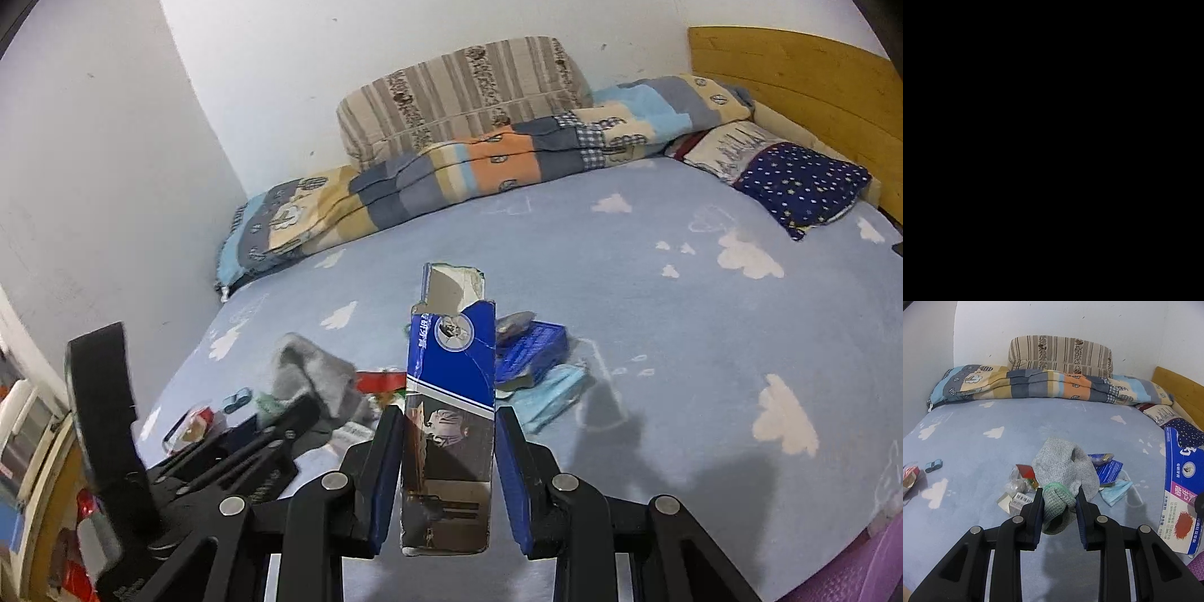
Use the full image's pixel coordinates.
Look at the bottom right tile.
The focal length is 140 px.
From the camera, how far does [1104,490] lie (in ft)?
0.998

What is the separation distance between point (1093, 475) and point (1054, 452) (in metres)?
0.044

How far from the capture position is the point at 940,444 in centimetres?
40.1

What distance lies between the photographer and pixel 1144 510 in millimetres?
272

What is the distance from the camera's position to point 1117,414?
28.62 inches

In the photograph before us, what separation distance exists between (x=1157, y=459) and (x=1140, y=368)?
1.133 meters

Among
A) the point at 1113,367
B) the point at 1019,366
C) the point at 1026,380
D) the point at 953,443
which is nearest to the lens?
the point at 953,443

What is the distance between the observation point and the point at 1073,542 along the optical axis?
0.221 m

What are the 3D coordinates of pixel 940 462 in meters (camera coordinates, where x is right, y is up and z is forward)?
(-0.340, -0.032, 0.325)

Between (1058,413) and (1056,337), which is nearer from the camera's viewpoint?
(1058,413)

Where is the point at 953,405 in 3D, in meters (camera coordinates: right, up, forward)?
(-0.621, 0.285, 0.688)

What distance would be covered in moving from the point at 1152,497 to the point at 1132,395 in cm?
74.0

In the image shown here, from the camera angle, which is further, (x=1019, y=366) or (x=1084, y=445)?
(x=1019, y=366)

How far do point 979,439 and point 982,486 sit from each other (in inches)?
8.31

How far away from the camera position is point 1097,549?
0.063 m

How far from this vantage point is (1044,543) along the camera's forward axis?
0.216m

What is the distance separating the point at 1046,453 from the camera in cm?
11.7
